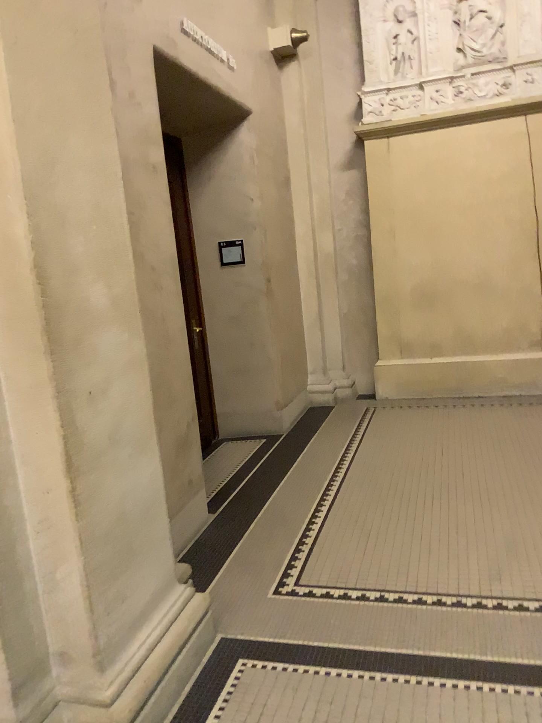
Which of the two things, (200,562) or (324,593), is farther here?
(200,562)

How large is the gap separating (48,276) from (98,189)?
431 millimetres

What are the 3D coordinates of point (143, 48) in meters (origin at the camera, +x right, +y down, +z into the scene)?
(-0.67, -1.62, 3.12)

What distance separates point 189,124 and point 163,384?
2.41 meters

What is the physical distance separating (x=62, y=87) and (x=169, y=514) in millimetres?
2047

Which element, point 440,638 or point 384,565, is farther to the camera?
point 384,565

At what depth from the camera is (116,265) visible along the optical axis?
206cm

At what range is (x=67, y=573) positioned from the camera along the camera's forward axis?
181 centimetres

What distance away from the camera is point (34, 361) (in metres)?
1.72

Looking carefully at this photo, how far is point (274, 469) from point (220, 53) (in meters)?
2.97

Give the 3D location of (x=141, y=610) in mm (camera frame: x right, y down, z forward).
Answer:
(-461, 883, 2117)

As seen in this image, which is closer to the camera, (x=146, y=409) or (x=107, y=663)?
(x=107, y=663)

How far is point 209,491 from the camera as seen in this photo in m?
3.93

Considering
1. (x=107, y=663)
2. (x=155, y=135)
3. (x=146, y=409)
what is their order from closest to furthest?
(x=107, y=663) < (x=146, y=409) < (x=155, y=135)

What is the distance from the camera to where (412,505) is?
11.5 ft

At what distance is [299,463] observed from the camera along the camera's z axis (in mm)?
4414

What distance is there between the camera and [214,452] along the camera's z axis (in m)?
4.80

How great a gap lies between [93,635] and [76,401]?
73 cm

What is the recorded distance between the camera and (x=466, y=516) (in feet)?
10.8

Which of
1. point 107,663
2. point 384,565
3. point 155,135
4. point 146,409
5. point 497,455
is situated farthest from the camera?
point 497,455

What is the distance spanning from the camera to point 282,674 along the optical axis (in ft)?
7.16

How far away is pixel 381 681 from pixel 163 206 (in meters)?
2.52

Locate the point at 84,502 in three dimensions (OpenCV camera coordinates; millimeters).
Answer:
(-570, 436, 1827)
